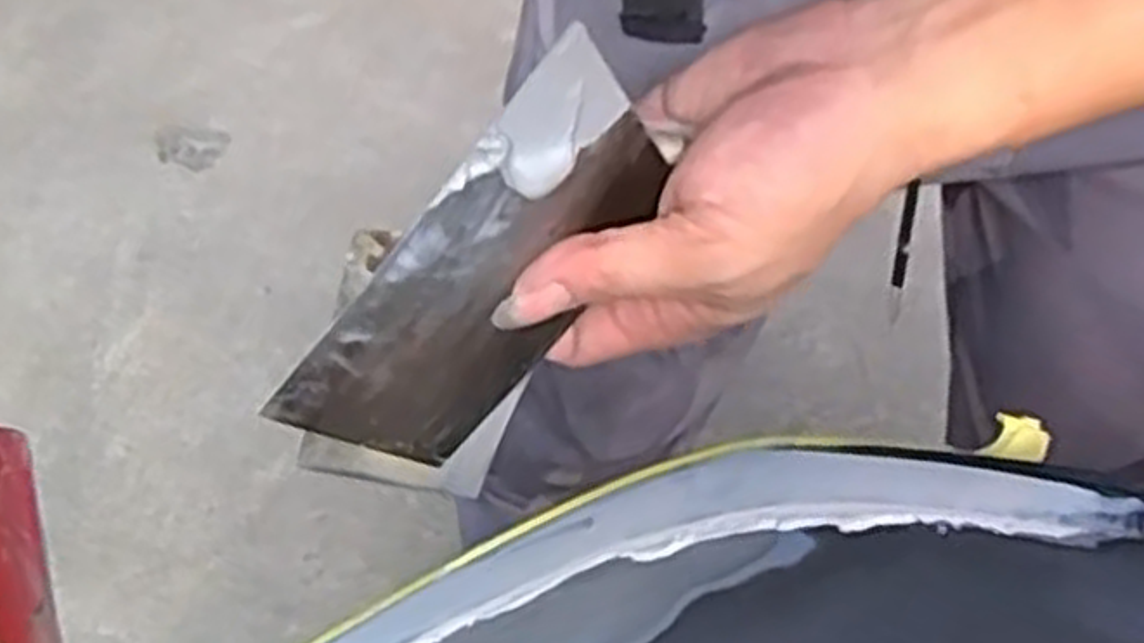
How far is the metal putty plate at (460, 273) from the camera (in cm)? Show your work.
Endpoints: (595, 48), (288, 428)
Actual span ~ 14.5 cm
Span in pixels = sqrt((595 - 288)**2 + (428 - 48)**2) = 489 px
Focal length ~ 1230 px
Distance from the camera = focal length * actual span / span in pixels = 1230 * 14.5 / 489 = 36.5 cm
